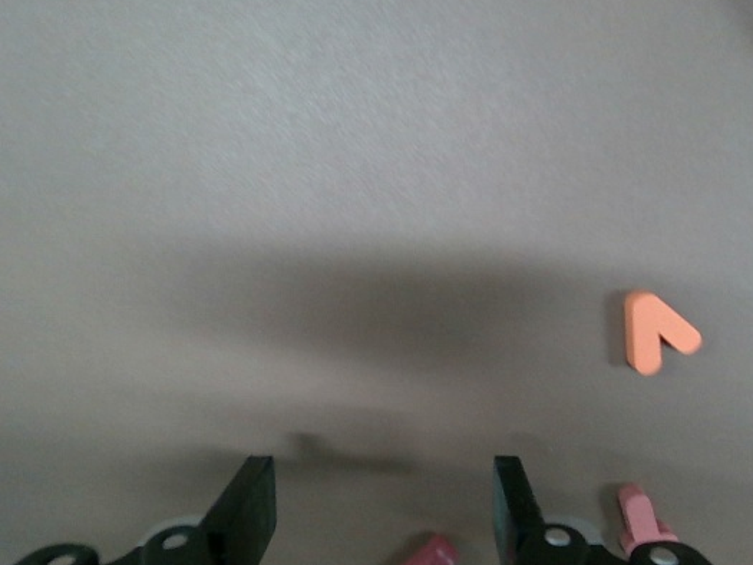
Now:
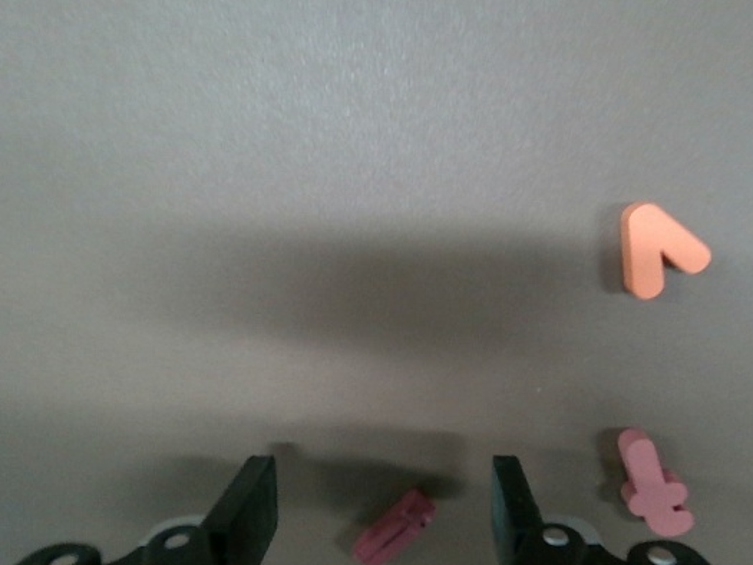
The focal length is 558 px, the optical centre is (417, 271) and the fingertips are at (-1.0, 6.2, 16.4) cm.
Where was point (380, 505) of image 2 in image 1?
[407, 550]
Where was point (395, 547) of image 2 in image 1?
out of view
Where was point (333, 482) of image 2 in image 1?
[361, 523]
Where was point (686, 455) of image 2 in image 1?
[678, 510]
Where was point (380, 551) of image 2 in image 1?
out of view
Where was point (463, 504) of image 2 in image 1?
[482, 547]
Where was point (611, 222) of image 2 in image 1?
[616, 306]
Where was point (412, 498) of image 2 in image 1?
[436, 543]
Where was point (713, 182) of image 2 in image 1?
[704, 275]
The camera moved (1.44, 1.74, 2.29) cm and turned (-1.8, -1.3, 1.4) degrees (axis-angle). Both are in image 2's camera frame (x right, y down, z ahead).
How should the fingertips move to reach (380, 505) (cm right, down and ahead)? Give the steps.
In image 1: (407, 550)
Lens distortion: small
Corrected for the turn = (407, 550) rotated by (1.8, 1.3, -1.4) degrees = (426, 528)
Parallax in x = 426 - 380 = 46 px
Pixels from centre = 426 - 417 = 9 px
Depth = (focal length * move right - pixels from centre * move ahead) / parallax = (558 * 1.44 - 9 * 2.29) / 46 = (803.52 - 20.61) / 46 = 782.91 / 46 = 17.0 cm
Right of the camera = (x - centre x) * depth / focal length = (380 - 417) * 17.0 / 558 = -1.1 cm
Down from the camera = (y - centre y) * depth / focal length = (505 - 271) * 17.0 / 558 = 7.1 cm
From the fingertips = (right, down, depth) - fingertips = (-1.1, 7.1, 17.0) - (-1.0, 6.2, 16.4) = (-0.1, 0.9, 0.6) cm
If I closed now, would that point be between the fingertips? maybe
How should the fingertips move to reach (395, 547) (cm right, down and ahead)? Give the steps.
In image 1: out of view, so can't triangulate
Depth by eye ≈ 16.0 cm
Right of the camera = (x - centre x) * depth / focal length = (395 - 417) * 16.0 / 558 = -0.6 cm
Down from the camera = (y - centre y) * depth / focal length = (547 - 271) * 16.0 / 558 = 7.9 cm
From the fingertips = (right, down, depth) - fingertips = (-0.6, 7.9, 16.0) - (-1.0, 6.2, 16.4) = (0.4, 1.7, -0.4) cm
If I closed now, would that point be between the fingertips? maybe
